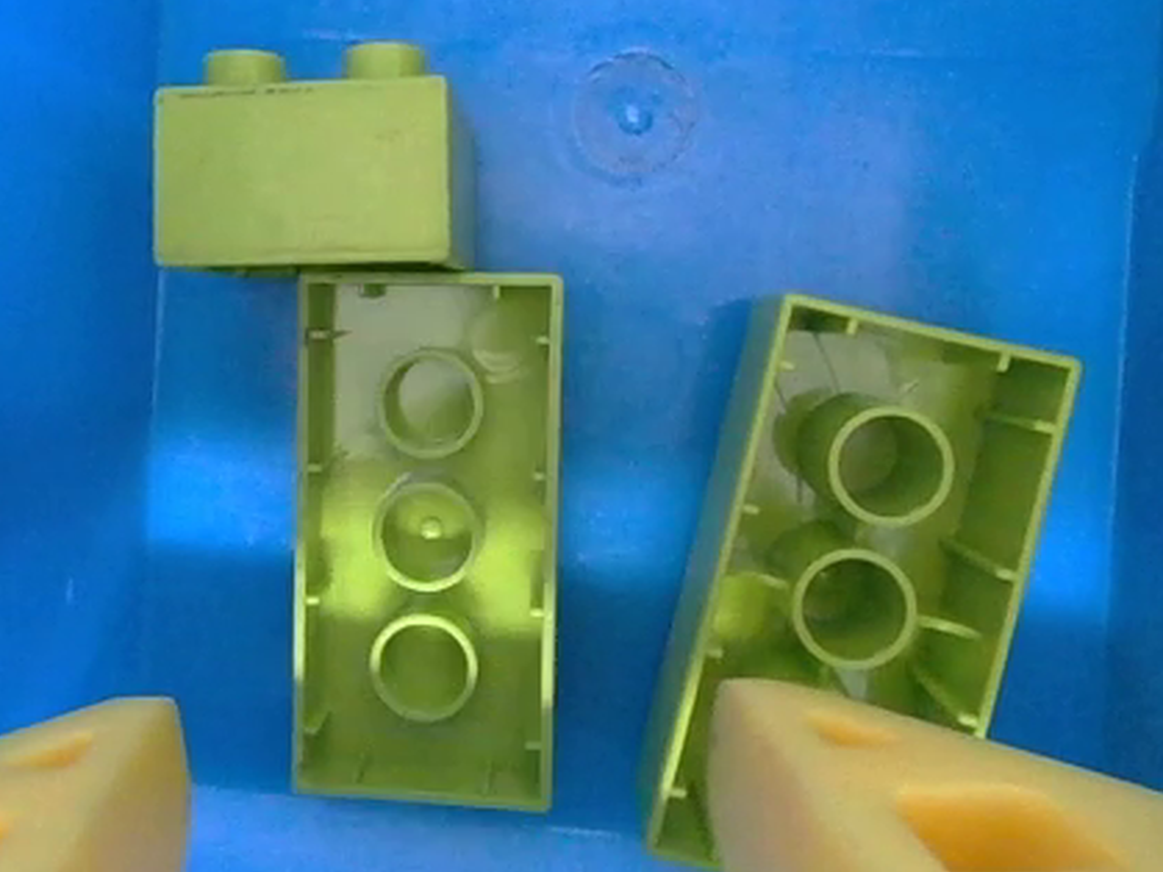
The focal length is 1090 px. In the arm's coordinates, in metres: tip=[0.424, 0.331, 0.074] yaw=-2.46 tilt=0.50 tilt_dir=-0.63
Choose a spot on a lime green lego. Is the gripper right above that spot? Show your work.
Lime green lego: pixel (426, 506)
Where the gripper would land: (490, 630)
Offset right in the image ~ -0.007 m
Offset up in the image ~ 0.015 m
Image right, in the arm's axes = (cos(yaw), sin(yaw)) = (cos(-2.46), sin(-2.46)) = (-0.777, -0.630)
Image up, in the arm's axes = (-sin(yaw), cos(yaw)) = (0.630, -0.777)
Move = offset right * image right + offset up * image up = -0.007 * (-0.777, -0.630) + 0.015 * (0.630, -0.777) = (0.015, -0.007) m
Target = tip + move = (0.424, 0.331) + (0.015, -0.007) = (0.439, 0.324) m
Distance to move = sqrt(0.015**2 + (-0.007)**2) = 0.017 m
Lined up (within 0.02 m)? 0.017 < 0.02, so yes
